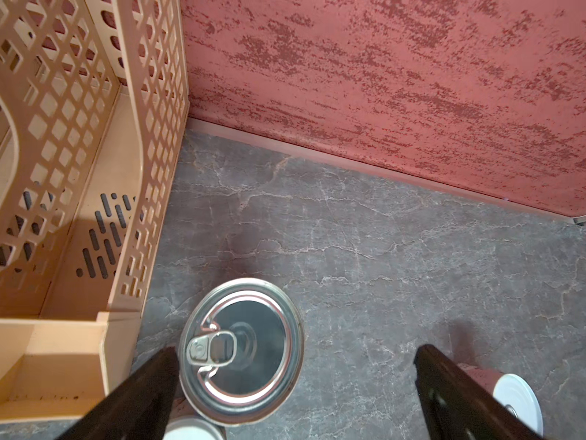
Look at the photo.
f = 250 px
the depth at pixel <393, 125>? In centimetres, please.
34.8 centimetres
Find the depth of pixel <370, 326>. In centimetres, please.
32.0 centimetres
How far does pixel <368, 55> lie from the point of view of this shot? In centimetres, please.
25.9 centimetres
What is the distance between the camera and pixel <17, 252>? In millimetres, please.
188 millimetres
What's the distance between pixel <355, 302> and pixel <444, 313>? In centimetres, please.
14.7 centimetres
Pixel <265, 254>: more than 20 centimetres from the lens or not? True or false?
true
